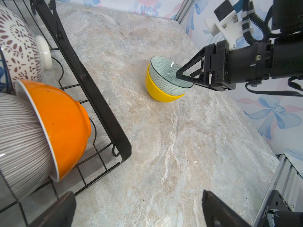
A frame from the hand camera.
you're the gripper. is the yellow bowl seen at (157, 93) less than 0.1 m from your fingertips?
A) Yes
B) No

B

lateral/vertical alignment correction for the brown-patterned bowl seen at (15, 41)
A) right 0.141 m; down 0.096 m
B) left 0.141 m; up 0.096 m
C) left 0.141 m; down 0.096 m
D) right 0.141 m; up 0.096 m

B

If you want to line up with the orange bowl seen at (61, 123), is it a left or a right move?
A) right
B) left

B

